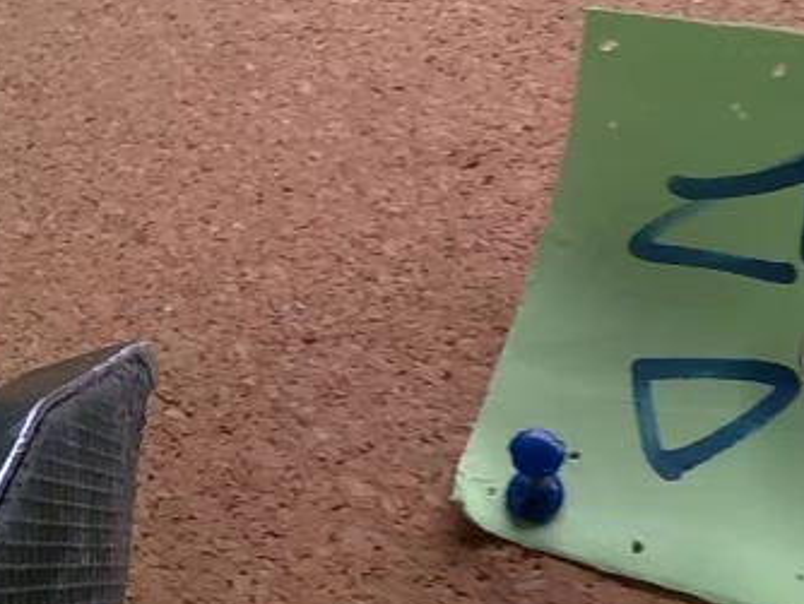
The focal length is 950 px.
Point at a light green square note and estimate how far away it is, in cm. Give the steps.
Pixel: (737, 309)
Edge pixels: (666, 588), (782, 32)
Size in the image = √((782 − 666)² + (588 − 32)²) = 568 px
Physical size ≈ 7.2 cm
Depth = focal length × physical size / size in the image = 950 × 7.2 / 568 = 12.0 cm
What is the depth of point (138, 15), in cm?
19.6
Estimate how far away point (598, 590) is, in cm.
11.2
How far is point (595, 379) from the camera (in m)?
0.130
